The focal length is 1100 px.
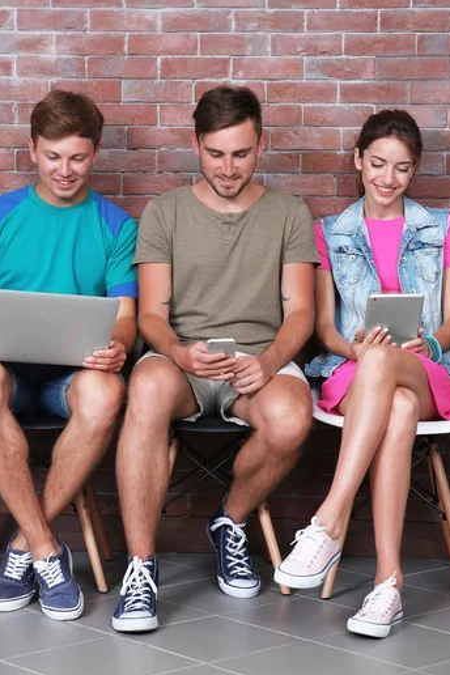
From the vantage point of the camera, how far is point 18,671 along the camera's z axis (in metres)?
2.52

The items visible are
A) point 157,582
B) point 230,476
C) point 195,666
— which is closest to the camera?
point 195,666

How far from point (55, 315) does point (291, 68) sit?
1.30 m

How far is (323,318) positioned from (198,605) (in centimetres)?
95

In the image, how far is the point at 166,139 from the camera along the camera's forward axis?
12.1 ft

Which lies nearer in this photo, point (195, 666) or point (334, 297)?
point (195, 666)

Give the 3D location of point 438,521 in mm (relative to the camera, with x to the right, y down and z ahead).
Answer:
(718, 617, 3710)

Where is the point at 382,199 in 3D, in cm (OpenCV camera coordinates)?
(49, -43, 340)

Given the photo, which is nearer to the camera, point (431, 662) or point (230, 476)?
point (431, 662)

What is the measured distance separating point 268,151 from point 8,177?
34.8 inches

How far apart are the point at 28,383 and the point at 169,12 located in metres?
1.34

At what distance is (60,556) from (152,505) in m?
0.30

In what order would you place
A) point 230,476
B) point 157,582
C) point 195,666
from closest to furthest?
point 195,666
point 157,582
point 230,476

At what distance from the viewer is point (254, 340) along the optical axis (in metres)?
3.37

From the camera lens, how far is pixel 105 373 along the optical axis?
10.2ft

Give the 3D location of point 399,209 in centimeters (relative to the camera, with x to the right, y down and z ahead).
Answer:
(56, -41, 350)

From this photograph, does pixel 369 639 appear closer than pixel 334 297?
Yes

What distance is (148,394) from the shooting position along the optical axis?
3.01m

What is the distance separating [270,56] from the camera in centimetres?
365

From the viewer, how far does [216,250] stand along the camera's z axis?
3.39 m

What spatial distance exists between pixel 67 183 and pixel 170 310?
50 centimetres

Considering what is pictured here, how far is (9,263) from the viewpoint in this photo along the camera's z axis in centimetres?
334

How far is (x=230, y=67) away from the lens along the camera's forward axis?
144 inches
